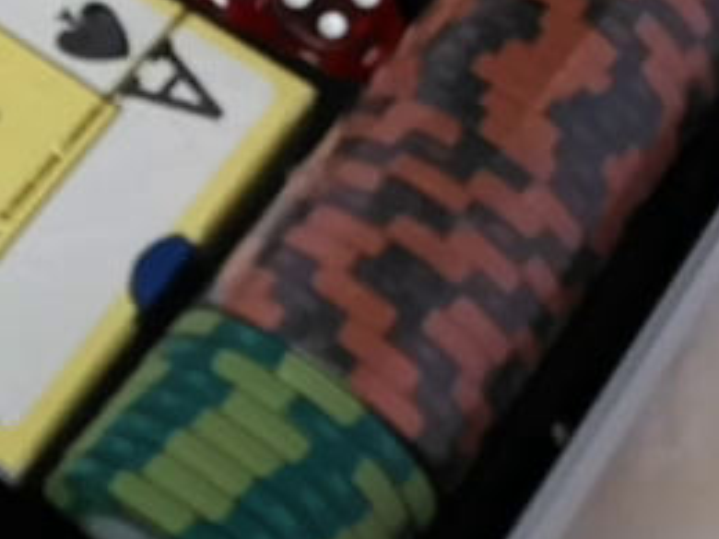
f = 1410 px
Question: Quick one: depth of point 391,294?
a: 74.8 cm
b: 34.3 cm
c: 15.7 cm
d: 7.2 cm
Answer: c

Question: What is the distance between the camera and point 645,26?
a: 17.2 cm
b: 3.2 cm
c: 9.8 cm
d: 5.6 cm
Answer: a

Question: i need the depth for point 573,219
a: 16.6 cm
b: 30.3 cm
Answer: a

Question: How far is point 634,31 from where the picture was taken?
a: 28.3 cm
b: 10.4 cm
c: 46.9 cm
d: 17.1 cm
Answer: d

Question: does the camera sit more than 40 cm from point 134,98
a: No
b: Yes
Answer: a

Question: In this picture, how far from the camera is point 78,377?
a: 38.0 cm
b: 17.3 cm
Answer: b

